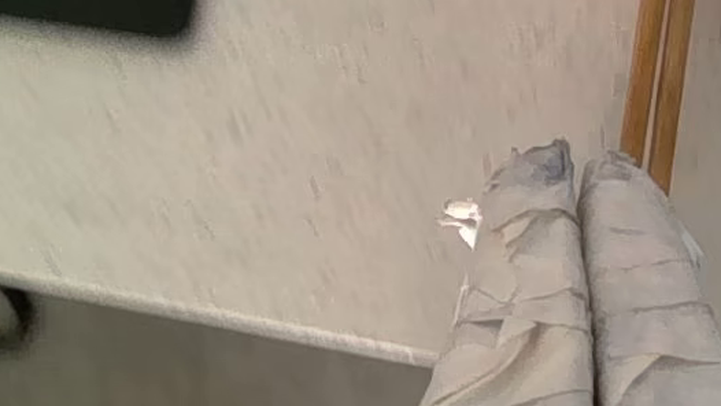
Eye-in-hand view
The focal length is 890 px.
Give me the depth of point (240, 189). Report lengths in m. 0.338
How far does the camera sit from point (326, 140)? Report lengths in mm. 325
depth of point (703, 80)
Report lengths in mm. 281
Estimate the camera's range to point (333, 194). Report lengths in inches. 12.9
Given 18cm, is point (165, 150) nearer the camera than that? no
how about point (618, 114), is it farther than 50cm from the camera no
